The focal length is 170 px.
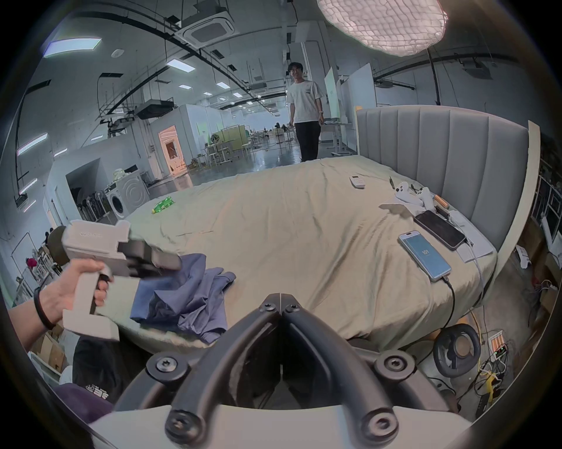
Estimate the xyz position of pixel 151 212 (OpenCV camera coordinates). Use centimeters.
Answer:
(-89.6, -8.6, 92.1)

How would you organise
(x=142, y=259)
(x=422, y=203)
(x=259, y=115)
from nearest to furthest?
1. (x=142, y=259)
2. (x=422, y=203)
3. (x=259, y=115)

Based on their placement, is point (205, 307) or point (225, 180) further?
point (225, 180)

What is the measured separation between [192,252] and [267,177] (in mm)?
652

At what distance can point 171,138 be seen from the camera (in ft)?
19.038

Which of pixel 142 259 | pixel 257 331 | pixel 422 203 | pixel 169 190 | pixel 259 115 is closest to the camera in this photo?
pixel 257 331

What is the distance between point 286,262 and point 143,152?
27.993ft

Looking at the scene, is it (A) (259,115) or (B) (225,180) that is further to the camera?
(A) (259,115)

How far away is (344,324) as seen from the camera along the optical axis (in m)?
0.223

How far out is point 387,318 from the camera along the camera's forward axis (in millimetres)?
207

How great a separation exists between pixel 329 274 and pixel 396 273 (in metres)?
0.141

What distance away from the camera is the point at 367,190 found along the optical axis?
596 millimetres

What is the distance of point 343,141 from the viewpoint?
4116 mm

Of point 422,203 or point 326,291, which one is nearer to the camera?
point 326,291

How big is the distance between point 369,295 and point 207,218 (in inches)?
23.89

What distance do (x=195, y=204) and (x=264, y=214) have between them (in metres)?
0.479

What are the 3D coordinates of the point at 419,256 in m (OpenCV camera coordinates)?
(0.308, 0.072, 0.283)

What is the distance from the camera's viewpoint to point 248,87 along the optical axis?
18.668 ft

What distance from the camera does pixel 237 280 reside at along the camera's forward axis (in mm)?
343

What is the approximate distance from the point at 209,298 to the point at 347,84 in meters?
4.357

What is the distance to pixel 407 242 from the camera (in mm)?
328

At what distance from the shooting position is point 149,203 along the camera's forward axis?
1211 millimetres

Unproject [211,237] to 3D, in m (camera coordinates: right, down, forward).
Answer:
(-0.225, 0.042, 0.507)
